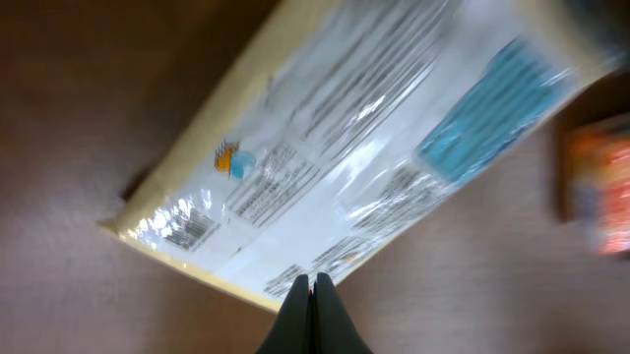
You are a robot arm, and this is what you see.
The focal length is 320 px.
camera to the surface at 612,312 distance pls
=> ~9.8 inches.
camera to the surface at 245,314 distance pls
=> ~9.1 inches.
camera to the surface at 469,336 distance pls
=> ~10.1 inches.
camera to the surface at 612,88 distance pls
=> ~6.3 inches.
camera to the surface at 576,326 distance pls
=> ~10.1 inches.
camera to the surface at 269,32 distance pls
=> ~5.4 inches.
